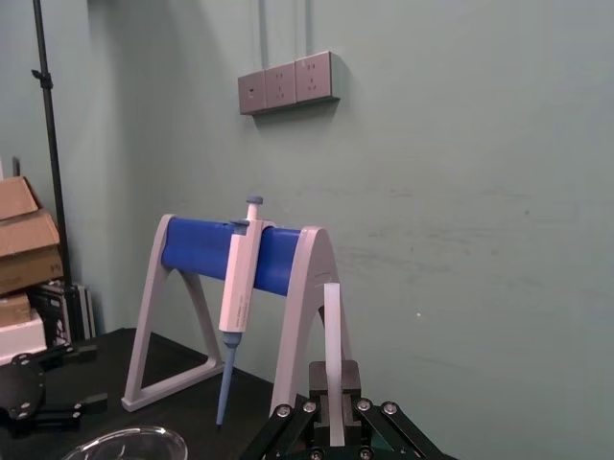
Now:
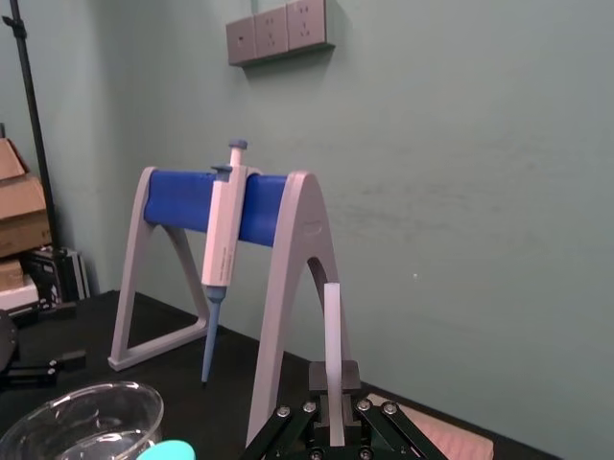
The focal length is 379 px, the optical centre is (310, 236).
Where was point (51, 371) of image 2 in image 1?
[76, 414]
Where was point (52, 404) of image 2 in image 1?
[82, 448]
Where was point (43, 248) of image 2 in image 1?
[51, 282]
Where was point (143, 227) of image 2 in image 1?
[160, 271]
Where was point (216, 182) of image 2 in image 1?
[234, 235]
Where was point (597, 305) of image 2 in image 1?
[596, 347]
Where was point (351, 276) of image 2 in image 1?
[358, 314]
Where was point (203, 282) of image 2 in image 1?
[220, 327]
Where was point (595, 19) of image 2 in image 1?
[577, 83]
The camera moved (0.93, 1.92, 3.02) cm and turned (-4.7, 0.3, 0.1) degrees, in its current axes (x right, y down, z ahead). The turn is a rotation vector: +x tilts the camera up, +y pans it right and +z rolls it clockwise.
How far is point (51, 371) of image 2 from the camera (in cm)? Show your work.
Match in image 1: (76, 414)
Lens distortion: small
Corrected for the turn = (76, 414) rotated by (4.7, -0.3, -0.1) degrees = (82, 378)
Disparity in x = 82 - 51 = 31 px
Pixels from centre = 82 - 310 = -228 px
Depth = (focal length * move right - pixels from centre * move ahead) / disparity = (379 * 0.93 - (-228) * 3.02) / 31 = (352.47 - (-688.56)) / 31 = 1041.03 / 31 = 33.6 cm
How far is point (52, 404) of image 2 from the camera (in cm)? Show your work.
Match in image 1: (82, 448)
Lens distortion: small
Corrected for the turn = (82, 448) rotated by (4.7, -0.3, -0.1) degrees = (89, 410)
Disparity in x = 89 - 52 = 37 px
Pixels from centre = 89 - 310 = -221 px
Depth = (focal length * move right - pixels from centre * move ahead) / disparity = (379 * 0.93 - (-221) * 3.02) / 37 = (352.47 - (-667.42)) / 37 = 1019.89 / 37 = 27.6 cm
